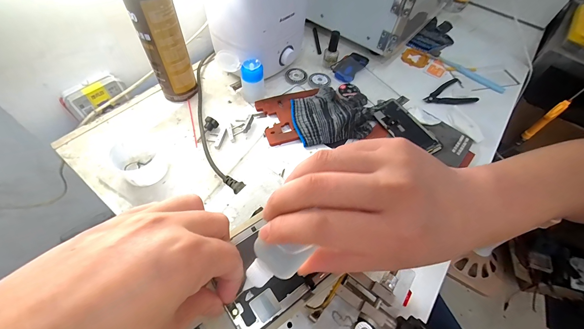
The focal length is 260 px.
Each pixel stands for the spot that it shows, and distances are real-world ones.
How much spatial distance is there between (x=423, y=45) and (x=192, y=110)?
58.1 centimetres

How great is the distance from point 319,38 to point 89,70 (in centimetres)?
48.6

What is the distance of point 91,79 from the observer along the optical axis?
43.7cm

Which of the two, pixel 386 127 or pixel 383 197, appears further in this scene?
pixel 386 127

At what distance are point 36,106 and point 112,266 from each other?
0.461 metres

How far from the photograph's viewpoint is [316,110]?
47.6cm

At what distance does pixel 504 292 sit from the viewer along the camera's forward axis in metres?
1.030

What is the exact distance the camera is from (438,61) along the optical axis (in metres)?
0.617

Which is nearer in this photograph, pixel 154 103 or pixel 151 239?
pixel 151 239

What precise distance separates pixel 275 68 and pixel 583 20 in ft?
2.811

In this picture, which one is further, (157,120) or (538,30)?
(538,30)

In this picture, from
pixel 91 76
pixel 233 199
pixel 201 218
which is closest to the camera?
pixel 201 218

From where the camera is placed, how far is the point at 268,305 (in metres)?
0.185

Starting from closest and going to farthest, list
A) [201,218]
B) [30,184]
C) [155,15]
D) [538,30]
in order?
[201,218]
[155,15]
[30,184]
[538,30]

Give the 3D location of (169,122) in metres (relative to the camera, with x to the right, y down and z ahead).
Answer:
(-0.220, -0.075, 0.461)

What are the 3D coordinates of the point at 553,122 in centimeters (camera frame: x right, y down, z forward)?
(65.0, -10.4, 63.8)

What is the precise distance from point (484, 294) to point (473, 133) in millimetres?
900

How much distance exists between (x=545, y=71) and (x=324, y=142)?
642mm

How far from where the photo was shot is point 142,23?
0.367 metres

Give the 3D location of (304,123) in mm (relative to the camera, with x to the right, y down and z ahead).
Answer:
(23, -74, 462)

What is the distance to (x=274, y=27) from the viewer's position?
0.449 m

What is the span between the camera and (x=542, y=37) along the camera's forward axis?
0.697 meters

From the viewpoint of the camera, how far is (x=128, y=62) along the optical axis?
466mm
